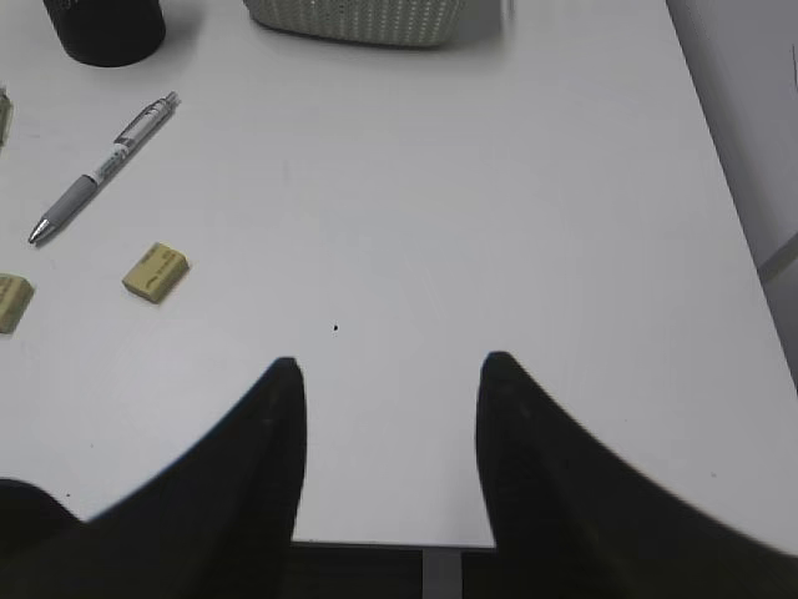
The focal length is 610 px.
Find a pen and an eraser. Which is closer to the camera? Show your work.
Pen: pixel (106, 169), depth ≈ 39.0 cm
Eraser: pixel (156, 273), depth ≈ 35.1 cm
Depths: 35.1 < 39.0
Closer to the camera: eraser
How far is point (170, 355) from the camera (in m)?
0.338
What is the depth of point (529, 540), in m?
0.089
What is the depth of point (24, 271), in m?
0.356
